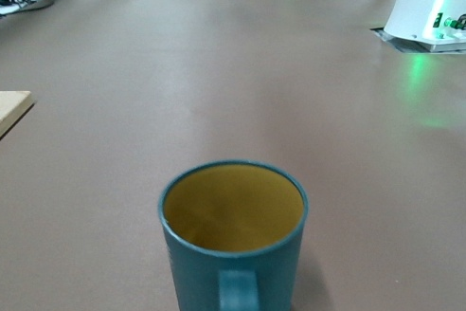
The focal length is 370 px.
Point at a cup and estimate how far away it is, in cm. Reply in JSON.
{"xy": [233, 215], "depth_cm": 25.4}
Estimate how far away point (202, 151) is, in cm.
43.0
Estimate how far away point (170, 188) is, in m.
0.215
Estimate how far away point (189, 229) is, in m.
0.235
